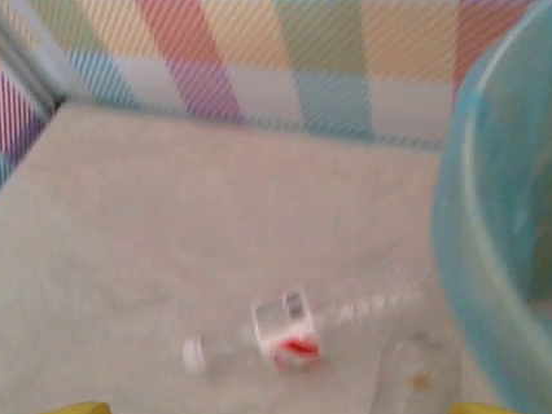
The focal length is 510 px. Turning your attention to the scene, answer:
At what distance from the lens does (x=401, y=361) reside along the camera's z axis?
0.44m

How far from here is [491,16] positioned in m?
0.44

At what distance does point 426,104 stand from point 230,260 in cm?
26.6

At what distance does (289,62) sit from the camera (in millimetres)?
570

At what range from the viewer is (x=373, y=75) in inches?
21.26

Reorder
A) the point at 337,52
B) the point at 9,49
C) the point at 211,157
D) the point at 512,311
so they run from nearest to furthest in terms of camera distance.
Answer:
the point at 512,311, the point at 337,52, the point at 211,157, the point at 9,49

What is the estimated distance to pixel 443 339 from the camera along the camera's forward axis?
0.44 meters

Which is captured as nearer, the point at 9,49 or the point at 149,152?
the point at 149,152

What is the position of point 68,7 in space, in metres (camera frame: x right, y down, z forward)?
(-0.255, -0.245, 0.634)

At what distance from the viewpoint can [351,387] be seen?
439 mm

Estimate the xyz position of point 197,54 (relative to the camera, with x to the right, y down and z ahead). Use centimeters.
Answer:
(-9.4, -18.1, 61.8)

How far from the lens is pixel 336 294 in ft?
1.62

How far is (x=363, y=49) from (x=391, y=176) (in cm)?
13.6

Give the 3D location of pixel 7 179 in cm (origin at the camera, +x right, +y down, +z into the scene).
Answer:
(-41.4, -4.3, 78.0)

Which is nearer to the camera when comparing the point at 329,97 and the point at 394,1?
the point at 394,1

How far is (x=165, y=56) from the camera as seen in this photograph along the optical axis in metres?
0.64

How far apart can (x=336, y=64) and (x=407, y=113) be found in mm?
95

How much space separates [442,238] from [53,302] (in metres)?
0.50

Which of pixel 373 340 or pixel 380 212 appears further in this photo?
pixel 380 212

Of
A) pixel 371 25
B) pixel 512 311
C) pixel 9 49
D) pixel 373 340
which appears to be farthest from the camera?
pixel 9 49

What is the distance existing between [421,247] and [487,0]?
224 mm

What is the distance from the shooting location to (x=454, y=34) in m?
0.47

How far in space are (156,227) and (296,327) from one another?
0.25 m
